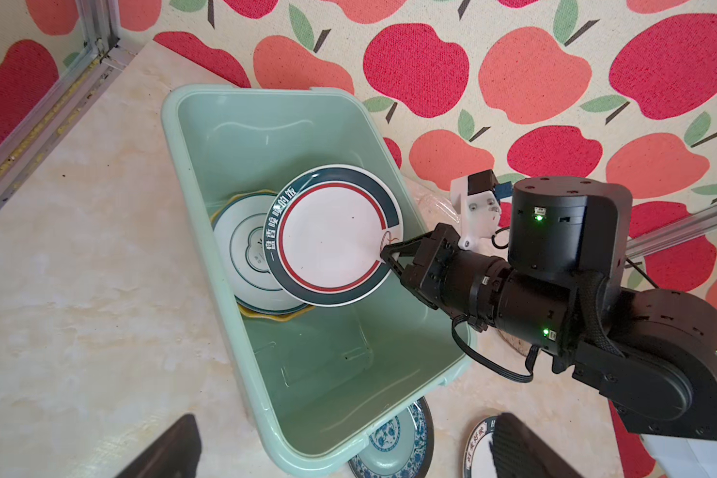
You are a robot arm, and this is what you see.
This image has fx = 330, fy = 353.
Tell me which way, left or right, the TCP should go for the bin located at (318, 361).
left
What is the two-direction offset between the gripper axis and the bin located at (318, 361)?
left by 0.039m / down by 0.268m
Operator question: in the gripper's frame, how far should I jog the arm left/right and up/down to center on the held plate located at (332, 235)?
left by 0.016m / down by 0.096m
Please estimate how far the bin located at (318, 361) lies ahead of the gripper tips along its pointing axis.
0.290m
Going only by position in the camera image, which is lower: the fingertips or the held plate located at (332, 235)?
the fingertips
